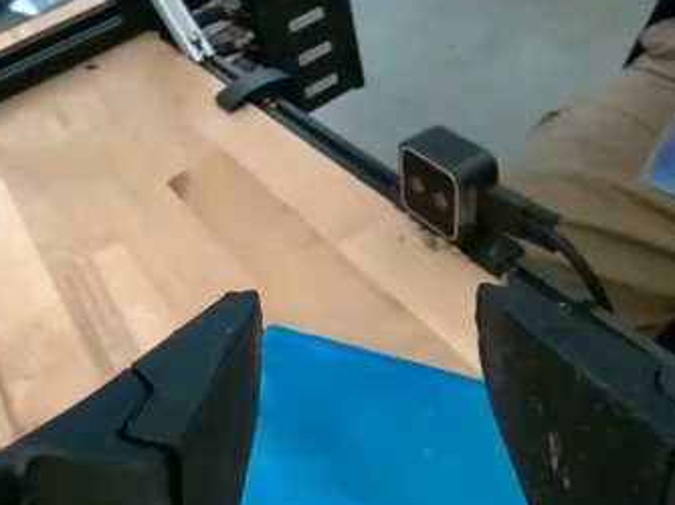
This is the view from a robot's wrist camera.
How far do the arm's fingertips sit from the blue jewel case at pixel (360, 433) in cm? Just the number.
17.5
